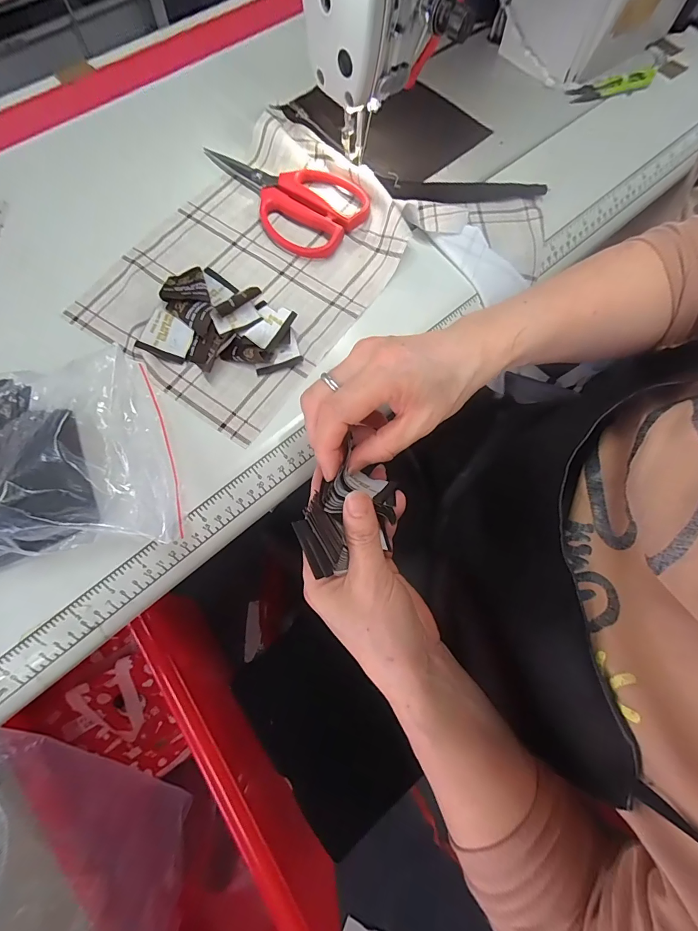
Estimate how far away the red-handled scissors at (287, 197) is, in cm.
37.0
